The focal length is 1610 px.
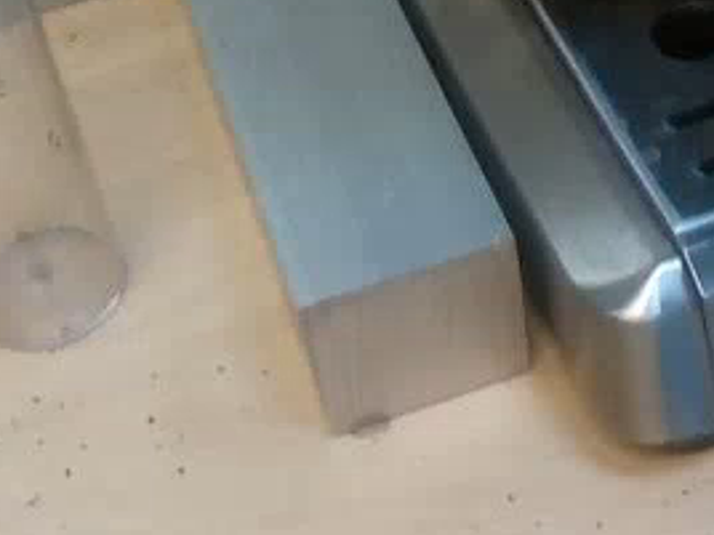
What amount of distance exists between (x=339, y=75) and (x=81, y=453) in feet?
0.369

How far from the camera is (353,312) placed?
0.357 meters

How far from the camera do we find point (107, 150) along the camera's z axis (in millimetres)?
465

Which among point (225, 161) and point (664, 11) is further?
point (225, 161)

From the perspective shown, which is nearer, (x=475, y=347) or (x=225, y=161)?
(x=475, y=347)

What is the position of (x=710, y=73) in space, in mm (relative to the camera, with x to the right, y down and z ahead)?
(81, -45, 367)

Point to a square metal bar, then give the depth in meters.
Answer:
(283, 11), 0.412 meters

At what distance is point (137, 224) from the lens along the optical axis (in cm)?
44.5

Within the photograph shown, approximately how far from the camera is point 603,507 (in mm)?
369

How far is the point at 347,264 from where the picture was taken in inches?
14.04

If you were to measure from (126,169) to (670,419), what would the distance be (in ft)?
0.592

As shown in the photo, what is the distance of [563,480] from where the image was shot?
37.5 centimetres

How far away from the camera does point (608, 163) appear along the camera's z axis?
1.175 ft

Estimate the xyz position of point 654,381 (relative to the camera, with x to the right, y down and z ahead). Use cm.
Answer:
(6.4, 2.5, 34.7)

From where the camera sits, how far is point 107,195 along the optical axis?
454mm

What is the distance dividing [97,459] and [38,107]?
0.287 ft

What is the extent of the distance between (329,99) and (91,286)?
8.0 centimetres

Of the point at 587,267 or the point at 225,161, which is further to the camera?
the point at 225,161
